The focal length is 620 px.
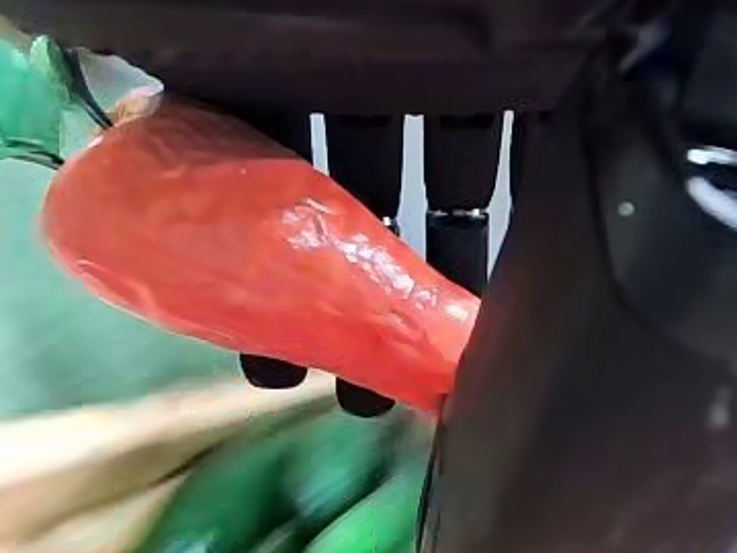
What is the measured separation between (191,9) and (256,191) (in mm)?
40

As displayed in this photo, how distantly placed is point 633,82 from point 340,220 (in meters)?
0.052

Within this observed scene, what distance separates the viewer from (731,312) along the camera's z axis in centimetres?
4.7

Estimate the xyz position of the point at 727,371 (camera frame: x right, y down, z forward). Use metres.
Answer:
(0.030, 0.008, 0.049)

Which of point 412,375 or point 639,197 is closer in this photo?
point 639,197

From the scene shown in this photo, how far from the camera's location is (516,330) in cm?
6.0

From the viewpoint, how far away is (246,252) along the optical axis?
9.2 cm

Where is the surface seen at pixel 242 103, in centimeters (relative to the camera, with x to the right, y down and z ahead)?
(-1.8, -2.6, 9.3)

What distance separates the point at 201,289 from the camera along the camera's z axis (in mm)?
93

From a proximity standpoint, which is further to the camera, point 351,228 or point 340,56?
point 351,228

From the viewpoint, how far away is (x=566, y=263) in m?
0.054

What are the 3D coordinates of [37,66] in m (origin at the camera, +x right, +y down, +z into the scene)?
(-0.061, -0.039, 0.119)

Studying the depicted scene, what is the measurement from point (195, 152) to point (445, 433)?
54 millimetres

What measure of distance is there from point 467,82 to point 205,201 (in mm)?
42

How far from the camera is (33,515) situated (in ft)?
0.714

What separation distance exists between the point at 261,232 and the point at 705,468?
6.4cm

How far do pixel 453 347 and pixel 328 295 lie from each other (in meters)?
0.021

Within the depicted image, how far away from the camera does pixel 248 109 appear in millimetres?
96

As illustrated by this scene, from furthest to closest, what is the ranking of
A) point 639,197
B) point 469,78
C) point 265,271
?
point 265,271 > point 469,78 > point 639,197

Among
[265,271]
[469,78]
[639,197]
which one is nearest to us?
[639,197]

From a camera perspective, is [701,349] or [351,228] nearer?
[701,349]

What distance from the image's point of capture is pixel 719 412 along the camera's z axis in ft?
0.167

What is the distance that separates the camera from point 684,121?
0.049m
